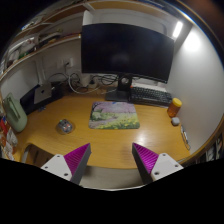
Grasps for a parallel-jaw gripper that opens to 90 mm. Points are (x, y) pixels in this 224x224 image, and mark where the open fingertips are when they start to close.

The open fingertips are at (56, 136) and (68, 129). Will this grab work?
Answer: No

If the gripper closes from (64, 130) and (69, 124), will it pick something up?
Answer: No

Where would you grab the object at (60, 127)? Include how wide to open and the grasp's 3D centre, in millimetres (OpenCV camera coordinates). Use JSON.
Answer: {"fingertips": [[60, 131], [70, 122]], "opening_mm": 80, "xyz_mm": [-241, 78, 404]}

